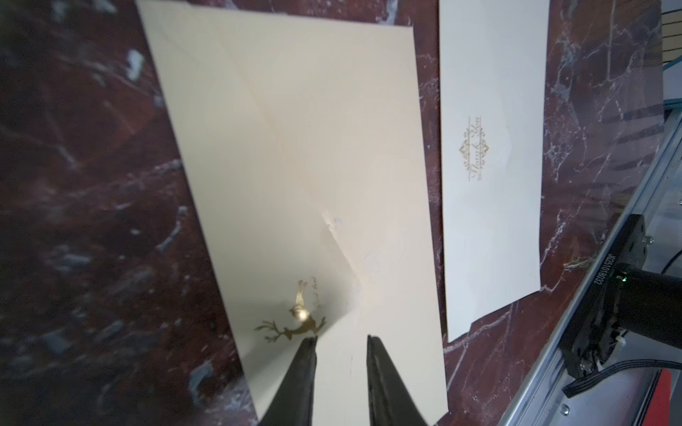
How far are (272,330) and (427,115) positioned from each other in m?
0.13

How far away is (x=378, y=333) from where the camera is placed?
0.13 meters

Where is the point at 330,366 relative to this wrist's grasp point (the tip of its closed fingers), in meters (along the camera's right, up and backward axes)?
(-0.005, -0.020, -0.020)

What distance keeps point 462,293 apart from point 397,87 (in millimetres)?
125

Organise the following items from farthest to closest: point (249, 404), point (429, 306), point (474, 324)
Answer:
point (474, 324), point (429, 306), point (249, 404)

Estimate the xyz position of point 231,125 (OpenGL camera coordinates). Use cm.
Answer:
(-3.9, 2.9, -8.6)

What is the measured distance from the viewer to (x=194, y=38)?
7.8cm

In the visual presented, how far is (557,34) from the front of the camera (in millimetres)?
181

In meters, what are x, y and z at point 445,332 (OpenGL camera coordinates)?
(0.068, -0.072, -0.154)

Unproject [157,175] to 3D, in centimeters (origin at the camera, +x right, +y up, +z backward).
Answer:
(-6.0, 1.1, -7.8)

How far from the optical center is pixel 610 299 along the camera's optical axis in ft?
0.82

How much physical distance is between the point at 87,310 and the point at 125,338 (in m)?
0.01

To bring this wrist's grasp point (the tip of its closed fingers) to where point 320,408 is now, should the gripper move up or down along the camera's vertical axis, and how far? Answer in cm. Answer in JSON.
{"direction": "down", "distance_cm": 3.9}

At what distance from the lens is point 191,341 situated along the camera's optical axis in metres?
0.09

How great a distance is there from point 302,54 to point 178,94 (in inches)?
1.86

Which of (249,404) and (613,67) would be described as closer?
(249,404)

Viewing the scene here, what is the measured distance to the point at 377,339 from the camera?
9.0 centimetres

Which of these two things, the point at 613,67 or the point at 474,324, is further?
the point at 613,67

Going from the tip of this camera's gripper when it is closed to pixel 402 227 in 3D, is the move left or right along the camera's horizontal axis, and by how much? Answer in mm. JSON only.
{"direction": "right", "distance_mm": 33}

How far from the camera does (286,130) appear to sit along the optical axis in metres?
0.10

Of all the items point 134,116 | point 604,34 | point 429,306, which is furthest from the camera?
point 604,34

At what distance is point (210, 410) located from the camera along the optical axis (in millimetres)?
93

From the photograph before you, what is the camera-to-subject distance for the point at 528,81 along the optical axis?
0.17 metres

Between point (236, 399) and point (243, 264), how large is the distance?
53mm

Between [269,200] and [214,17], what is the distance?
0.06 m

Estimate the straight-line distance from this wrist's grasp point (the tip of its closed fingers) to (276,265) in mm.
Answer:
40
